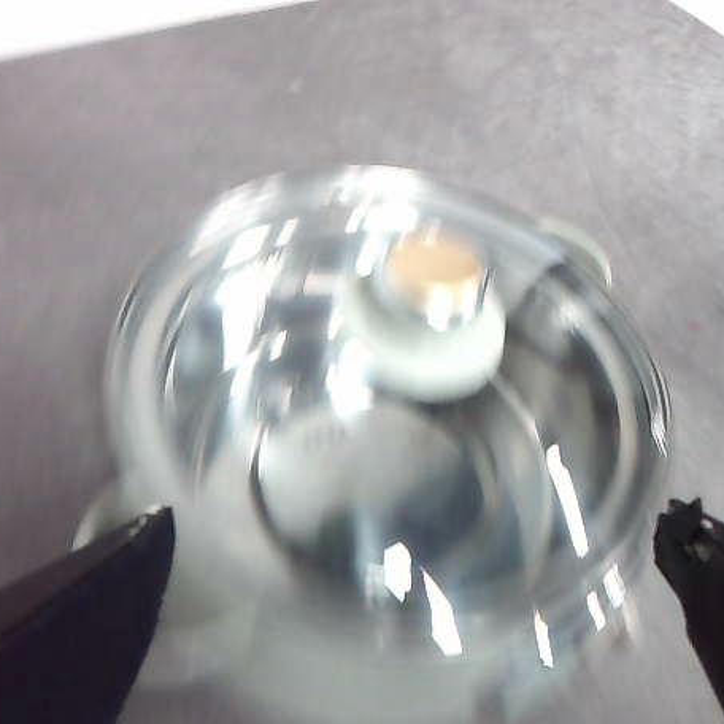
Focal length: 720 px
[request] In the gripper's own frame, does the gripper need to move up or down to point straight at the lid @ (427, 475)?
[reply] down
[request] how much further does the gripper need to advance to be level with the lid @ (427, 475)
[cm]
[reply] 26.3
